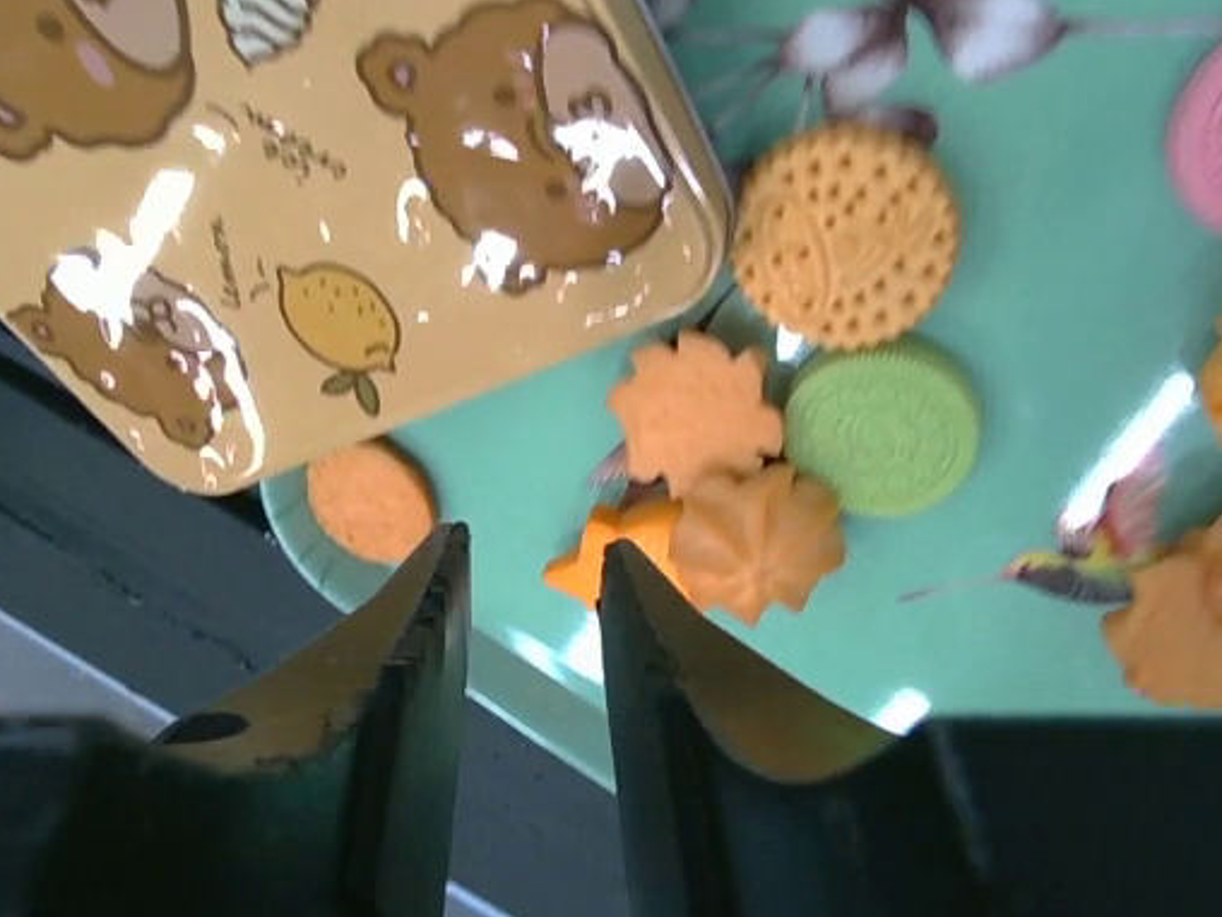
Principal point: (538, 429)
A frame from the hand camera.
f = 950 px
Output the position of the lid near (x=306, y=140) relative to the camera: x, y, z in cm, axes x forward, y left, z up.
[19.8, 4.9, 6.1]

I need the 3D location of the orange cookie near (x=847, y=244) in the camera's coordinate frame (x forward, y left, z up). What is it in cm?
[19.7, -6.5, 3.9]

